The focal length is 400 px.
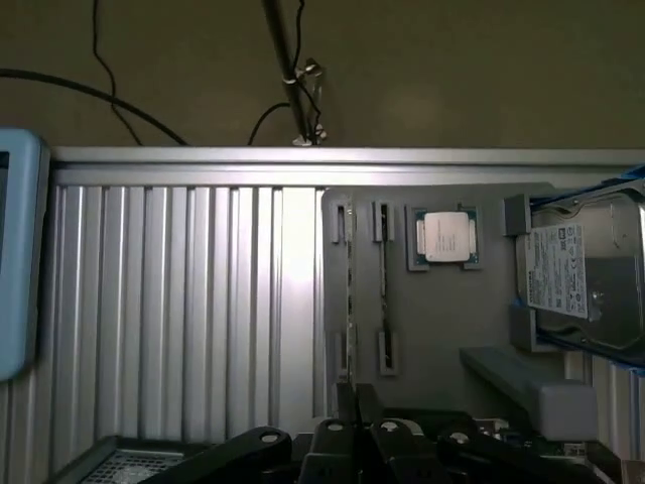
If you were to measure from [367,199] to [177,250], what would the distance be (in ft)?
0.59

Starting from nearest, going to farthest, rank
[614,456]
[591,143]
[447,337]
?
[614,456] → [447,337] → [591,143]

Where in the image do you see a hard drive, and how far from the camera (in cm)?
[581,278], 25.3 cm

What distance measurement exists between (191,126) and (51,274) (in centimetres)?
94.6

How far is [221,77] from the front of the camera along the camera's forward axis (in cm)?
122.4

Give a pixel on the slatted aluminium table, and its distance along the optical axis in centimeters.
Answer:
(182,303), 36.1 centimeters

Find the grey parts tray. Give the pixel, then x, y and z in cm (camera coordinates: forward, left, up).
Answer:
(433, 334), at (34.6, -9.8, -7.7)

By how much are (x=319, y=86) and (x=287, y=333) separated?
1053 millimetres

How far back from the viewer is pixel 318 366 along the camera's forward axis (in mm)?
357

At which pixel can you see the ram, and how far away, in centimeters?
(350, 286), 35.1 centimeters

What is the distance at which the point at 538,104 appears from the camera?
4.004 ft

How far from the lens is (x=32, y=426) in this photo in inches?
13.88

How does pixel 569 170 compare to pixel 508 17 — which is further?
pixel 508 17

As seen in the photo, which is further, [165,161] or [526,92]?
[526,92]

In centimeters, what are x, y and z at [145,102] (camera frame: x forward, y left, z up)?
(122.3, 54.7, 44.8)

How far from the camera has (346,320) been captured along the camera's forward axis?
348 mm

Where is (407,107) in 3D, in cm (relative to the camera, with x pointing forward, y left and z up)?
(122.8, -26.7, 43.2)

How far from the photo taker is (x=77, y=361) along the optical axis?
35.8cm

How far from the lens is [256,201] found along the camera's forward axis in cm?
36.7

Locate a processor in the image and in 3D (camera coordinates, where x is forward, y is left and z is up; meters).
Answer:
(445, 237), at (0.338, -0.106, 0.008)

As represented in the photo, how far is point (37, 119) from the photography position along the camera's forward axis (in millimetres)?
1231

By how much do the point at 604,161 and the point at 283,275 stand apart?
31.1 cm
